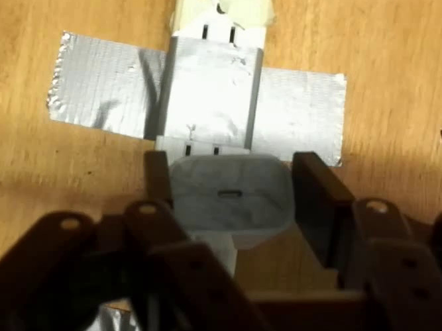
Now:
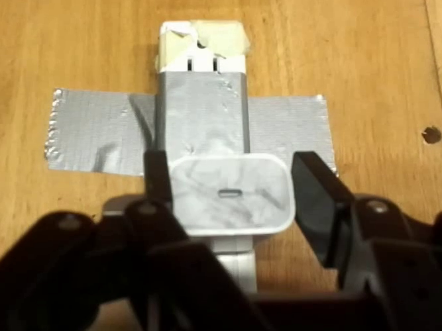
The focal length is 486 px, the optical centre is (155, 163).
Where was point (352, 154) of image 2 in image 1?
[360, 144]
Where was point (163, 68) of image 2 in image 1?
[176, 32]
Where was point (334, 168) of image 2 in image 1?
[338, 158]
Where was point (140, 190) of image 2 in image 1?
[138, 152]
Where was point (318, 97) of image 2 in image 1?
[339, 76]
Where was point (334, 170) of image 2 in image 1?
[337, 162]
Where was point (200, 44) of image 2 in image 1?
[220, 9]
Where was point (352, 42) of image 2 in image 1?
[391, 16]
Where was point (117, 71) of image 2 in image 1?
[130, 20]
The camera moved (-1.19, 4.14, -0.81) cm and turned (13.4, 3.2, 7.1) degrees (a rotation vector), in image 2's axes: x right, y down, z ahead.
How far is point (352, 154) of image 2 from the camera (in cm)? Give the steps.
Same point in image 1: (360, 144)
Lens distortion: small
Without the rotation = (360, 144) rotated by (-13.4, -3.2, -7.1) degrees = (334, 234)
Disparity in y = 234 - 154 = 80 px
Pixels from centre = 234 - 163 = 71 px
Depth = (focal length × move down - pixels from centre × move ahead) / disparity = (486 × 4.14 - 71 × (-0.81)) / 80 = (2012.04 - (-57.51)) / 80 = 2069.55 / 80 = 25.9 cm
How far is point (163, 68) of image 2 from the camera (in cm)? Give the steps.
Same point in image 1: (176, 32)
Lens distortion: small
Without the rotation = (176, 32) rotated by (-13.4, -3.2, -7.1) degrees = (140, 149)
Disparity in y = 149 - 68 = 81 px
Pixels from centre = 149 - 163 = -14 px
Depth = (focal length × move down - pixels from centre × move ahead) / disparity = (486 × 4.14 - (-14) × (-0.81)) / 81 = (2012.04 - 11.34) / 81 = 2000.7 / 81 = 24.7 cm
